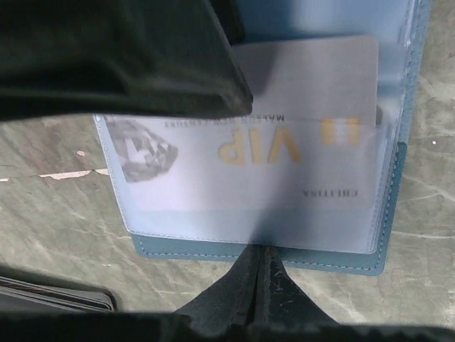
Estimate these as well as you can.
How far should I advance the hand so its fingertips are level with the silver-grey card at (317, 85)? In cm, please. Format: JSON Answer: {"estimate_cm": 1.4}
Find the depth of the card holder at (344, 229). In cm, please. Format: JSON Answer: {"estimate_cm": 13.3}
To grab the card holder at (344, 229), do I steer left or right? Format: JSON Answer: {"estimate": "right"}
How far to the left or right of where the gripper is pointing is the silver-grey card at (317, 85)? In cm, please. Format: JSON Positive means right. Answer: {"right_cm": 1.7}
